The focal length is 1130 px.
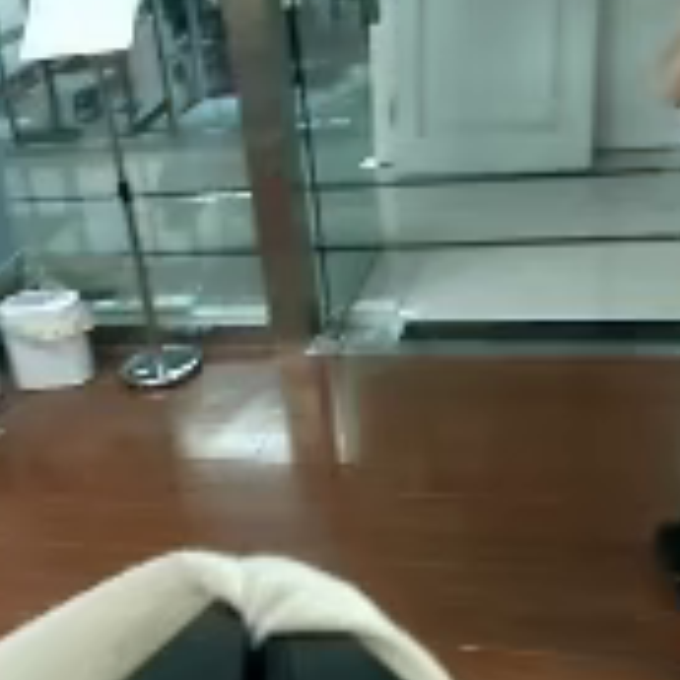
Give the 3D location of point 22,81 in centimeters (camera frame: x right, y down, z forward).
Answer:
(-112.4, -91.7, 397.3)

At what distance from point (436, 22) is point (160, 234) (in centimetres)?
121.5

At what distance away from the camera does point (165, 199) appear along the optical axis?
4098mm

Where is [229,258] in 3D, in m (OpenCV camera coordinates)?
(-0.397, -0.291, 4.041)

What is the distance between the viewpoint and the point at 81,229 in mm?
4154

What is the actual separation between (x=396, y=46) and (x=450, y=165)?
18.46 inches

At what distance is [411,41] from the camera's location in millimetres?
3991

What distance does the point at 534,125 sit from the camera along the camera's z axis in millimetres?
4129

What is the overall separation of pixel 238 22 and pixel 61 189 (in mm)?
1001

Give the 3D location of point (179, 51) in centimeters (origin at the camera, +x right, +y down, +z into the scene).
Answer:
(-55.5, -99.7, 392.9)

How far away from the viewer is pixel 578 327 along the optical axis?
3.61 m

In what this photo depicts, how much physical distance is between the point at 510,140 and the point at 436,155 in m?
0.27

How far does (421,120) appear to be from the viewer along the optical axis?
411.4 centimetres

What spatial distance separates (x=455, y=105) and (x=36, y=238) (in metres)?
1.60

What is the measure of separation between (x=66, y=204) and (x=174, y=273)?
0.49m

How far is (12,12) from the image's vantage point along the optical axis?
3.93 meters

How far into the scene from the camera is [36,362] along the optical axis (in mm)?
3667

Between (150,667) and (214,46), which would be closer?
(150,667)

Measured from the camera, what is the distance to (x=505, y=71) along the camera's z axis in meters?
4.04
